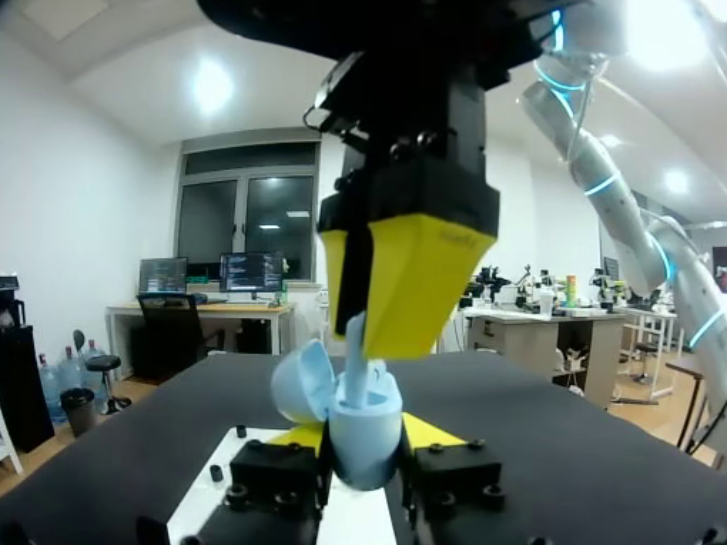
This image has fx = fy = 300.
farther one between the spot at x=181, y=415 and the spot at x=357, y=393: spot at x=181, y=415
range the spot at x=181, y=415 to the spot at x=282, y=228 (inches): 105
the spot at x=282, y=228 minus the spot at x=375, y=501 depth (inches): 105
